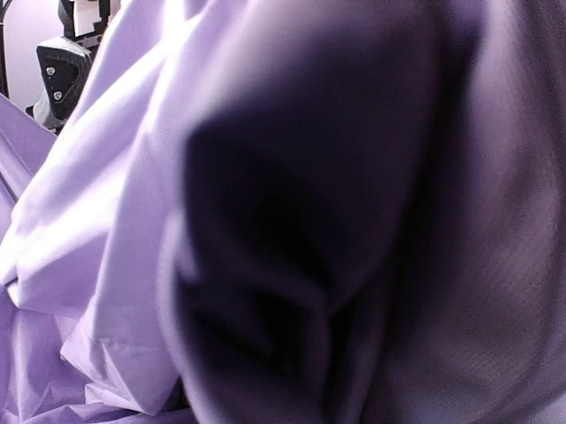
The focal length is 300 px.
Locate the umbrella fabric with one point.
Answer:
(292, 221)

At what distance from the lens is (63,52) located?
158mm
